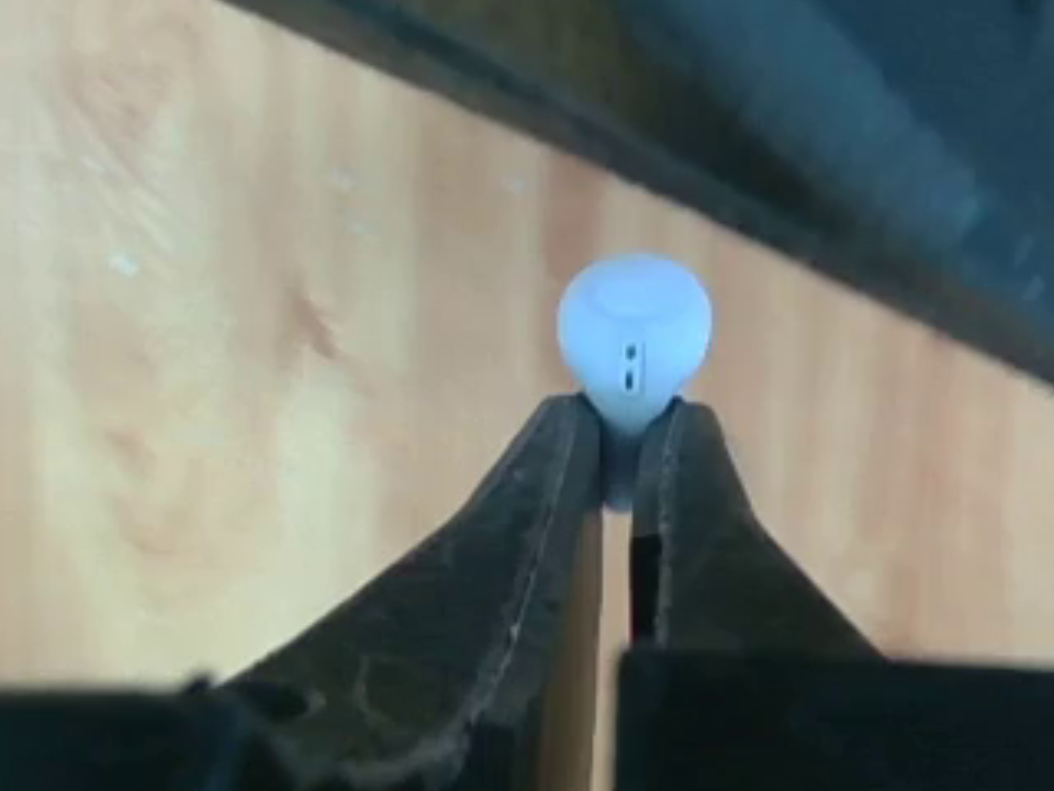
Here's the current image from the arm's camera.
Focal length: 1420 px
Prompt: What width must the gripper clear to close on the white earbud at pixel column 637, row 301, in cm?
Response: Best guess: 1.5cm.

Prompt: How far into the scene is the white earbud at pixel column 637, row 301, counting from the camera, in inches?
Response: That's 5.4in.

